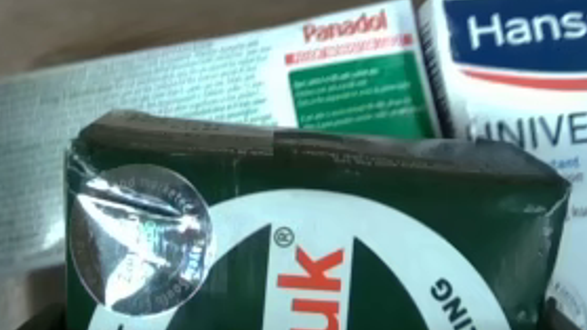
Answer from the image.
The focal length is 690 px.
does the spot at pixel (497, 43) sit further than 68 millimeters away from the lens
Yes
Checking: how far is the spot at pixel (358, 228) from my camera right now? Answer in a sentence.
The camera is separated from the spot at pixel (358, 228) by 81 millimeters.
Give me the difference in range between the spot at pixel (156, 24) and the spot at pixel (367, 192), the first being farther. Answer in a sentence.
Compared with the spot at pixel (367, 192), the spot at pixel (156, 24) is farther from the lens by 123 millimeters.
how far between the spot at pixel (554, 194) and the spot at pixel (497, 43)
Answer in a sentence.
A string stretched from the spot at pixel (554, 194) to the spot at pixel (497, 43) would measure 87 millimeters.
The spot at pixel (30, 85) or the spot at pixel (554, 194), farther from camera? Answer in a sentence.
Comparing the spot at pixel (30, 85) with the spot at pixel (554, 194), the object at greater depth is the spot at pixel (30, 85).
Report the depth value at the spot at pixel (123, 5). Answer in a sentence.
The distance from the camera to the spot at pixel (123, 5) is 204 millimeters.
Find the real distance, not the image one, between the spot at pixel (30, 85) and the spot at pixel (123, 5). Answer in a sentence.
The segment joining the spot at pixel (30, 85) and the spot at pixel (123, 5) has a length of 45 millimeters.
